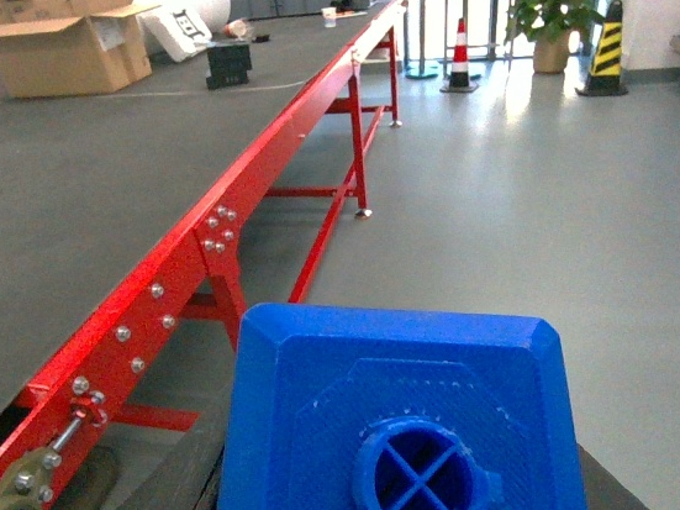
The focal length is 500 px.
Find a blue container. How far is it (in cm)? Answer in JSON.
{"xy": [390, 430], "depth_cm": 6.3}
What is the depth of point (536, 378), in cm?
6.4
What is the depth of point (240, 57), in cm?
158.2
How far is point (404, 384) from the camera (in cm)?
6.5
